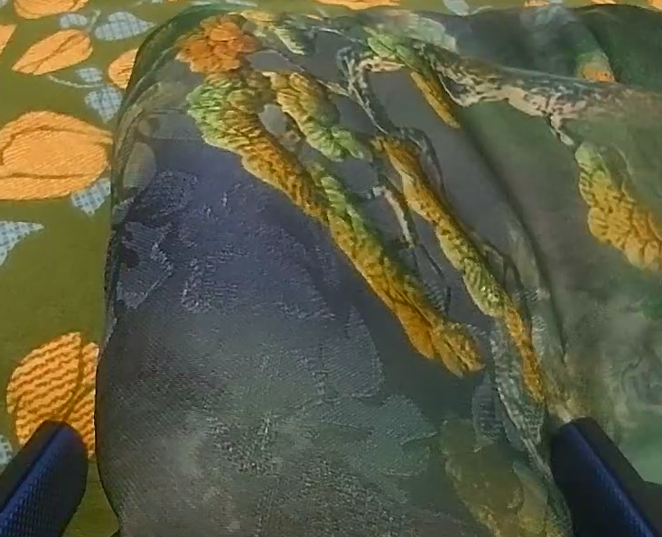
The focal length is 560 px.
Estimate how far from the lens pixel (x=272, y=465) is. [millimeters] 71 mm
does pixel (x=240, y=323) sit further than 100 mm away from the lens no
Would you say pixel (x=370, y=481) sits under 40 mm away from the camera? no
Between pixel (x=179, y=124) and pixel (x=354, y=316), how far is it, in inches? 2.2 in
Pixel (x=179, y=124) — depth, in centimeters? 10.8 cm
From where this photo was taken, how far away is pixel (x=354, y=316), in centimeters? 8.7 cm
